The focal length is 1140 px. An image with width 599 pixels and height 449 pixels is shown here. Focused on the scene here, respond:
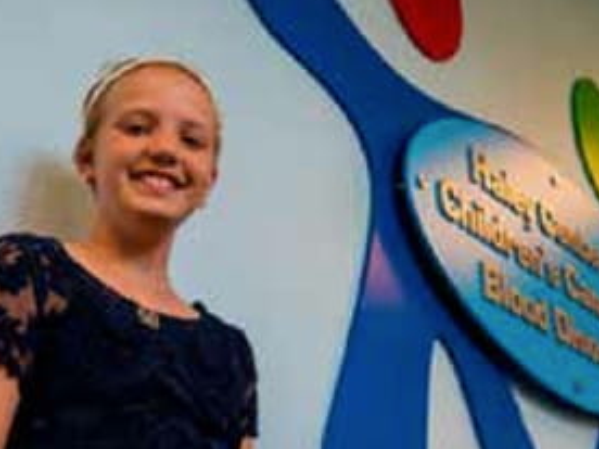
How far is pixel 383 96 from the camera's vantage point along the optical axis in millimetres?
1948

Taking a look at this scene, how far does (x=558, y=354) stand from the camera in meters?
2.17

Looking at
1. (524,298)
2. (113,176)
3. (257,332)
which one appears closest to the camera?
(113,176)

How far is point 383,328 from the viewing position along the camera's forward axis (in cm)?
175

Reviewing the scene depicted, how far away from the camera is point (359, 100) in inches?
73.8

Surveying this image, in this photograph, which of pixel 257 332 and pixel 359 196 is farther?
pixel 359 196

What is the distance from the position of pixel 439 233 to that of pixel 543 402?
0.46 m

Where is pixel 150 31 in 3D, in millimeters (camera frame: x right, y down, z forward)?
(-189, -246, 1488)

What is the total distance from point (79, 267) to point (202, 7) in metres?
0.60

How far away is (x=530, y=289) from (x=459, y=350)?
295 mm

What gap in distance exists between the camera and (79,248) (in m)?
1.18

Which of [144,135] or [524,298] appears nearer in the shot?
[144,135]

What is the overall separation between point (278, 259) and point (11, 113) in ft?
1.56

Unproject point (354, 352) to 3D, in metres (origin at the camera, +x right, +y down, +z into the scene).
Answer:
(0.08, 0.19, 1.68)

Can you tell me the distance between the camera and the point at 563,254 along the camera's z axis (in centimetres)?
234

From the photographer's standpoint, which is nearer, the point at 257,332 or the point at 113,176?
the point at 113,176

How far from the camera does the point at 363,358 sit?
66.4 inches

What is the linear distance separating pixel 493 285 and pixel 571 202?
1.74ft

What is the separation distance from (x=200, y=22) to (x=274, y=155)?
21 cm

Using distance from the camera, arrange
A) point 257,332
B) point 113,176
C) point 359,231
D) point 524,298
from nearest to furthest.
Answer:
point 113,176
point 257,332
point 359,231
point 524,298

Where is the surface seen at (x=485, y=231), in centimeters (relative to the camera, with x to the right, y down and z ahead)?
(34, 1, 207)

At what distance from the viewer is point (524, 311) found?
6.89ft

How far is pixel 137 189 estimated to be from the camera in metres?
1.19
